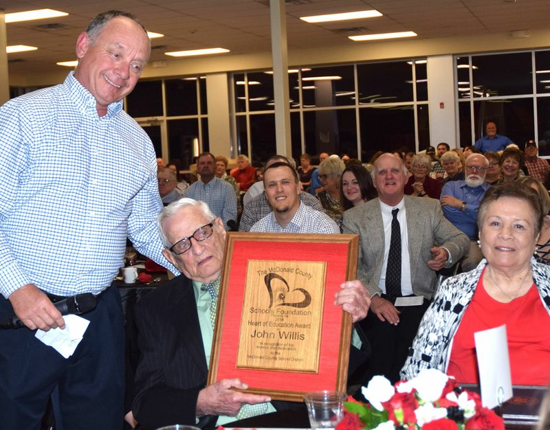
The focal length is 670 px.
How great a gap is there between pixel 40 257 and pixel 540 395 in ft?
5.08

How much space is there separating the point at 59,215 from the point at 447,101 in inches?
589

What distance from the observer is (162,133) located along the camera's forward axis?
18859mm

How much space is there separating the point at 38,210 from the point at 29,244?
113 millimetres

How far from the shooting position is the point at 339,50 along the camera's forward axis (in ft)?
52.7

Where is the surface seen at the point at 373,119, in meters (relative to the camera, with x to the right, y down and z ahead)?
(2.53, -2.46, 17.28)

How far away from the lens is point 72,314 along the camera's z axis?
7.16 ft

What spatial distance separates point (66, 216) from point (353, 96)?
15649 mm

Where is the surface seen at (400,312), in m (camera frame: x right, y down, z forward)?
(0.83, 0.64, 4.45)

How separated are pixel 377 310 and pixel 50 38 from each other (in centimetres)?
1075

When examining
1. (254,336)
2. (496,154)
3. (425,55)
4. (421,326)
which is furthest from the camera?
(425,55)

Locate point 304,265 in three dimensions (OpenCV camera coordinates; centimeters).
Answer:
(8, 14, 190)

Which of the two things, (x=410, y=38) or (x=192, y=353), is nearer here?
(x=192, y=353)

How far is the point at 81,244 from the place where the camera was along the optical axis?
87.2 inches

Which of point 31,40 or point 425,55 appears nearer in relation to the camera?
point 31,40

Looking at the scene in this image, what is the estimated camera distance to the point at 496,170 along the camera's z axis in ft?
26.8

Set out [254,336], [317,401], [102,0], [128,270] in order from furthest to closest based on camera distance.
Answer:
1. [102,0]
2. [128,270]
3. [254,336]
4. [317,401]

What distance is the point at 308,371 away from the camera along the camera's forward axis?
182 centimetres

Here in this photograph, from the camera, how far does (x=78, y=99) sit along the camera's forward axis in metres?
2.30

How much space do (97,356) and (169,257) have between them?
17.1 inches

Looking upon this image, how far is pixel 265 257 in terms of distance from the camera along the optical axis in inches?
77.0

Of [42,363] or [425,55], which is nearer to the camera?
[42,363]

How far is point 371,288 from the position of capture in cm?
439
